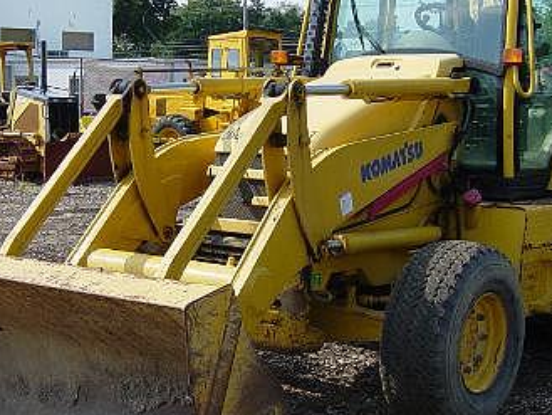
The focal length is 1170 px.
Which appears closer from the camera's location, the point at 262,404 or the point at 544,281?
the point at 262,404

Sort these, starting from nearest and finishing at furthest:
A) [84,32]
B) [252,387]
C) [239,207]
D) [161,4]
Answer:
[252,387] < [239,207] < [84,32] < [161,4]

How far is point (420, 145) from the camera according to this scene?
6175 millimetres

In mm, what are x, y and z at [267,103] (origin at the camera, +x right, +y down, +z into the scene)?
(-38, -470, 5290)

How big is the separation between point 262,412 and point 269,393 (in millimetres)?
74

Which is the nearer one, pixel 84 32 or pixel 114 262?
pixel 114 262

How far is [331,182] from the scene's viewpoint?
220 inches

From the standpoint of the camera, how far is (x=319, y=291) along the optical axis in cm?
583

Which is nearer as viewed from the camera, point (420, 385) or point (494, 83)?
point (420, 385)

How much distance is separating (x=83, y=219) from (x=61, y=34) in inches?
1376

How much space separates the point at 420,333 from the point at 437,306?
0.47 ft

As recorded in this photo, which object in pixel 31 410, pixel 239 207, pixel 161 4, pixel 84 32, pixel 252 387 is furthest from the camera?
pixel 161 4

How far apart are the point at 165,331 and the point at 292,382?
230cm

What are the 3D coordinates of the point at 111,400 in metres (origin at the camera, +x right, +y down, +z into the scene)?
(-0.68, 0.80, 4.79)

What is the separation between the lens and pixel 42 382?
5.01 metres

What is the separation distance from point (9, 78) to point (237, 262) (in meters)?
19.7

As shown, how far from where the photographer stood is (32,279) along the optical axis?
4.52m

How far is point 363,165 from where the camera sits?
578 cm

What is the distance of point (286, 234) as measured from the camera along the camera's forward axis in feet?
17.4

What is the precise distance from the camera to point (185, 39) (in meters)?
77.4

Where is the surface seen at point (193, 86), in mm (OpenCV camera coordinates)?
(-452, -664, 6424)

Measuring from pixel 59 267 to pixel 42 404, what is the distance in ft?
2.43

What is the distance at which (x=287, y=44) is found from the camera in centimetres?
2344
